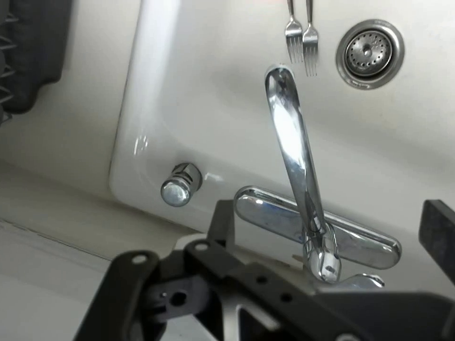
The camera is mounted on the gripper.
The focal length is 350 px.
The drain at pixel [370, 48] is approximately 11.0 centimetres in width.
